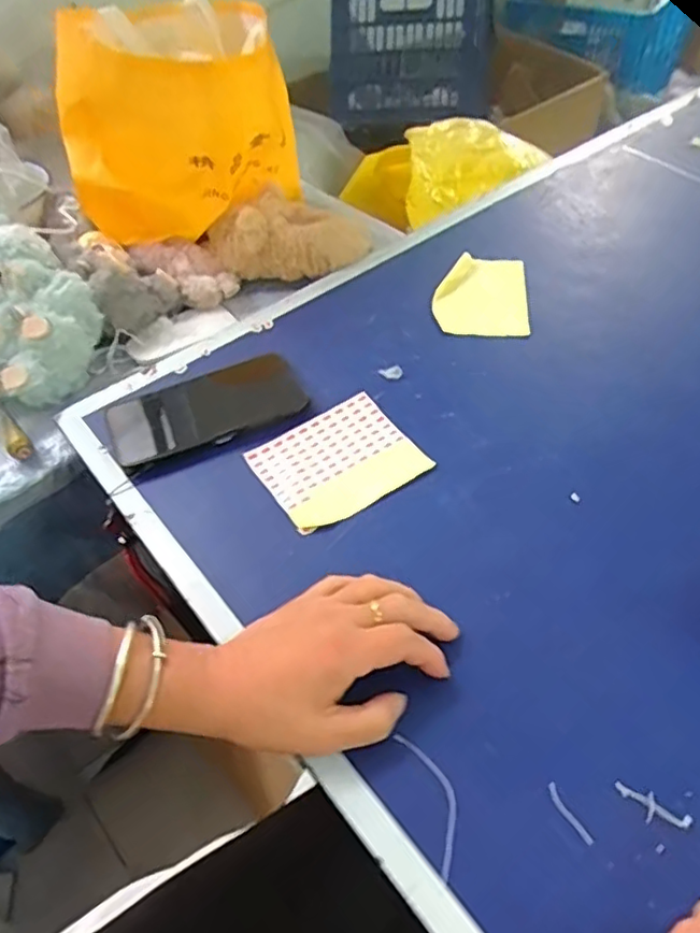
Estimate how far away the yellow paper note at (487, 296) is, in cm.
66.7
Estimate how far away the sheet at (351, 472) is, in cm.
53.6
